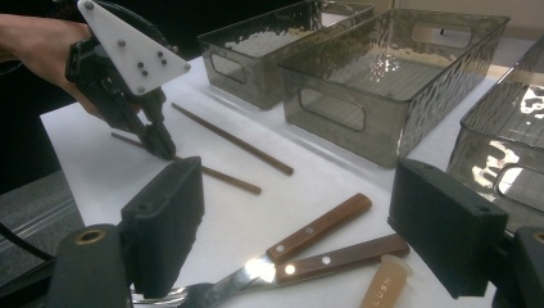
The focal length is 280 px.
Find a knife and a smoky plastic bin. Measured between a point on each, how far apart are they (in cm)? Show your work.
Knife: at (356, 205), depth ≈ 23.2 cm
Smoky plastic bin: at (376, 84), depth ≈ 40.4 cm
Gap in the image plane ≈ 16.6 cm
Depth gap = 40.4 - 23.2 = 17.2 cm
Distance = sqrt(gap in the image plane^2 + depth gap^2) = sqrt(16.6^2 + 17.2^2) = 23.9 cm
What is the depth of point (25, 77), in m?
1.065
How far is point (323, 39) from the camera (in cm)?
40.0
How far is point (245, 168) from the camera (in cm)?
30.2
